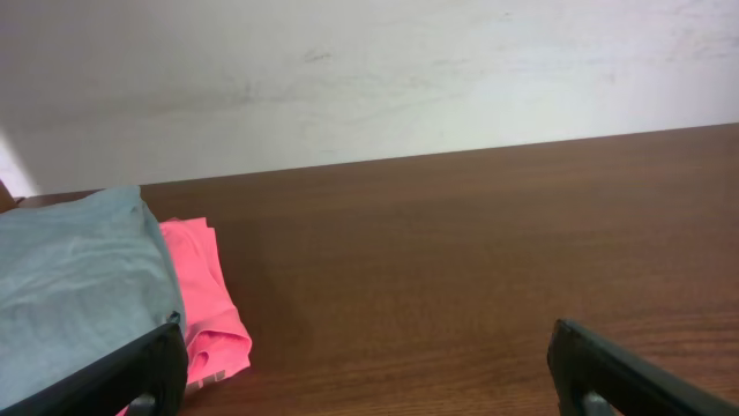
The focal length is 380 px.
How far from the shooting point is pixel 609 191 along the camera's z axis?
0.476 m

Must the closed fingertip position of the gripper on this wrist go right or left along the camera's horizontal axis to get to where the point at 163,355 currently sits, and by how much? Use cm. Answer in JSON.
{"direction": "left", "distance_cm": 4.6}

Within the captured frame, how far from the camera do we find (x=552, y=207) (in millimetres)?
456

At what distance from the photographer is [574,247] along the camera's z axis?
384mm

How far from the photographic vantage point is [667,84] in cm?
59.1

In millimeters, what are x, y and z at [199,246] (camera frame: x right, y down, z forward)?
(-158, 35, 344)

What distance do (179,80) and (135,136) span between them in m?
0.122

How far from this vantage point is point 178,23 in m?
0.508

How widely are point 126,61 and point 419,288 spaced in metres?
0.515

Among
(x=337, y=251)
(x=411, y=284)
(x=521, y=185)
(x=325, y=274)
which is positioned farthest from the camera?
(x=521, y=185)

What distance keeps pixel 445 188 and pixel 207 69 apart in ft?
1.254

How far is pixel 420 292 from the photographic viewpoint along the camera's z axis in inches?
13.72

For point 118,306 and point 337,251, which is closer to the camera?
point 118,306

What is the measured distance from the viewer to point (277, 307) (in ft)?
1.141

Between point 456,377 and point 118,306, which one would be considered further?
point 456,377

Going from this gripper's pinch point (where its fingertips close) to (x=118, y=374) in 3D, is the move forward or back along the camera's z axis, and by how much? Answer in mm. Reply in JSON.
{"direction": "back", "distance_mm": 25}

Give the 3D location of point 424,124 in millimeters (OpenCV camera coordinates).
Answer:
(86, -136, 600)

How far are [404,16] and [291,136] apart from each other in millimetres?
244

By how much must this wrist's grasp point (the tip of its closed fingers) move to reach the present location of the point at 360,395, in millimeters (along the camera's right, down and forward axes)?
(-6, 98, 168)

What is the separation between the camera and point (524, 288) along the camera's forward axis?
0.341 metres

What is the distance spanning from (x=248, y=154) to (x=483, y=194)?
37.1cm

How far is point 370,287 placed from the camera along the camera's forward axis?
0.361 meters

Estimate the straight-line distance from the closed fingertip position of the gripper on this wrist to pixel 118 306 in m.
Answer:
0.192

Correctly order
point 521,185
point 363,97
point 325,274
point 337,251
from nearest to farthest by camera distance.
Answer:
1. point 325,274
2. point 337,251
3. point 521,185
4. point 363,97

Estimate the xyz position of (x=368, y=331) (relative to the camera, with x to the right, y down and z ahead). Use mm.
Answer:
(-1, 102, 314)

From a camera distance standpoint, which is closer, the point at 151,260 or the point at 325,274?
the point at 151,260

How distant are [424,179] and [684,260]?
30.8cm
